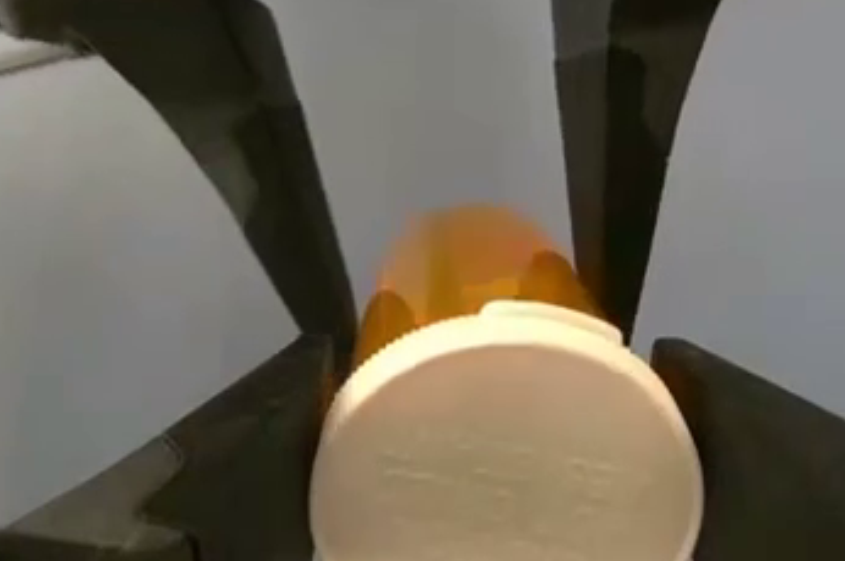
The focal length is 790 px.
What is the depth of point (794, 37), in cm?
30.6
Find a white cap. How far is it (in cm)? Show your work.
Location: (506, 484)
Edge pixels: (320, 554), (685, 427)
Apparent size = sqrt((685 - 320)^2 + (554 - 427)^2) = 386 px
Real size: about 4.3 cm
Distance = focal length * real size / apparent size = 790 * 4.3 / 386 = 8.8 cm
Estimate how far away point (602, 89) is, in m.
0.118
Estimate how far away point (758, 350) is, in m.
0.265
